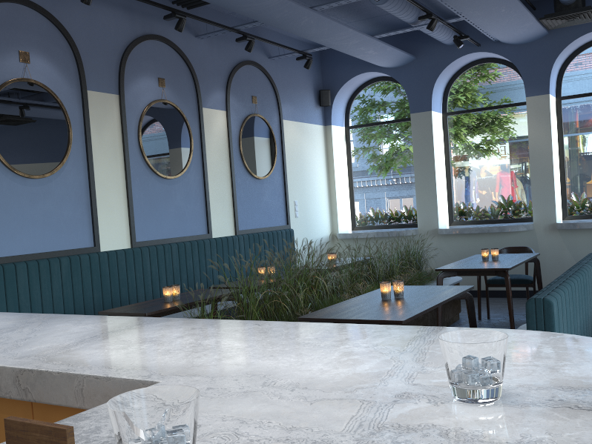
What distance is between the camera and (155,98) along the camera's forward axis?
23.0 feet

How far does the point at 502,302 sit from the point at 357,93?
159 inches

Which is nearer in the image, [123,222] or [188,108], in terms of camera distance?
[123,222]

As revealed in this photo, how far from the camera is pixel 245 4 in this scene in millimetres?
6227

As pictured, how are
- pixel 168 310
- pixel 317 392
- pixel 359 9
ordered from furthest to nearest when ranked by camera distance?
pixel 359 9 → pixel 168 310 → pixel 317 392

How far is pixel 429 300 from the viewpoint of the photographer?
14.3ft

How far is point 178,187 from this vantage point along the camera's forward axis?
7250mm

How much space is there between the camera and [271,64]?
9.04 metres

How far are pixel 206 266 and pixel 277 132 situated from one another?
250cm

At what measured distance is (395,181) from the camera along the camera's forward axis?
10.3 metres

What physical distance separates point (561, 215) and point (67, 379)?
339 inches

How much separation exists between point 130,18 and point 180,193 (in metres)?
1.89

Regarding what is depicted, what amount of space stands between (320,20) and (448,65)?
286 cm

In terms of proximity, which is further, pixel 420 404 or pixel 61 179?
pixel 61 179

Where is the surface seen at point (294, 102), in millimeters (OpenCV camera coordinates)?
(-17, -1726, 9540)

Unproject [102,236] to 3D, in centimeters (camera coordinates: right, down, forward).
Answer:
(-185, 14, 627)

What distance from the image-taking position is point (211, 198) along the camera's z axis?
7.75 m

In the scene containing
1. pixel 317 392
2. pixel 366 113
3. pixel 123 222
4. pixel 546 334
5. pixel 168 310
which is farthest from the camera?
pixel 366 113

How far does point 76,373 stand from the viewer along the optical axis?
1455 millimetres

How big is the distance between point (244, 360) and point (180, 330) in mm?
501

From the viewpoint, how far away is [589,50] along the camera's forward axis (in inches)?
347

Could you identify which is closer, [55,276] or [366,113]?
[55,276]

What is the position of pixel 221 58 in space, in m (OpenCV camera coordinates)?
(-0.91, -1.99, 8.06)
